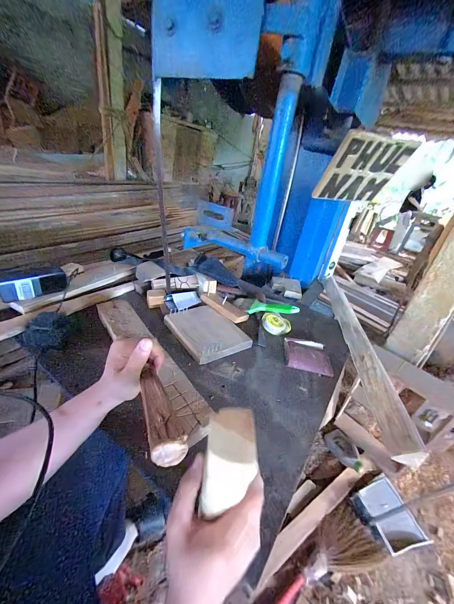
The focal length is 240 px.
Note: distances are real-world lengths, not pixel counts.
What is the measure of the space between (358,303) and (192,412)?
2429 mm

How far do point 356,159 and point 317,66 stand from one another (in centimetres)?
19.9

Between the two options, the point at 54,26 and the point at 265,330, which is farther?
the point at 265,330

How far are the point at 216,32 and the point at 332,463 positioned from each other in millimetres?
1443

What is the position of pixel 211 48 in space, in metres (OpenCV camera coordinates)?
(-0.020, -0.328, 0.315)

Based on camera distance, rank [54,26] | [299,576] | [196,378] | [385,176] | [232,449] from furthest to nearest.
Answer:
[299,576] > [385,176] > [196,378] > [54,26] > [232,449]

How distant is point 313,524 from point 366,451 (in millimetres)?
481

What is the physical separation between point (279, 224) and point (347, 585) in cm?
126.0

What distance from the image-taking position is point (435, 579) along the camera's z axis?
86.9cm

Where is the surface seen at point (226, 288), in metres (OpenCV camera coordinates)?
(-0.003, -0.044, 0.784)

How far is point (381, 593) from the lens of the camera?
2.685ft

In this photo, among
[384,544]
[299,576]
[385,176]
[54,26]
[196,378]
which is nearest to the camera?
[54,26]

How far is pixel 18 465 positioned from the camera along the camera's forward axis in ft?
1.127

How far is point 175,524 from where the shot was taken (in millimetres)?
235

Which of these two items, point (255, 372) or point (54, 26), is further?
point (255, 372)

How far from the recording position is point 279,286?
0.897 m

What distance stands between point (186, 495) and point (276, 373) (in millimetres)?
325

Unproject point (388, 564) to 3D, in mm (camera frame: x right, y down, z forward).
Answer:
(581, 948, 881)

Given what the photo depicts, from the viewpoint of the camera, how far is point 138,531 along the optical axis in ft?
2.339

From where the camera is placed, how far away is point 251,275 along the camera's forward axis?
108.7cm

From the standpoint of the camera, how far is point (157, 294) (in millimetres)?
681

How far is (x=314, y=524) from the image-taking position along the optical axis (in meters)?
0.919
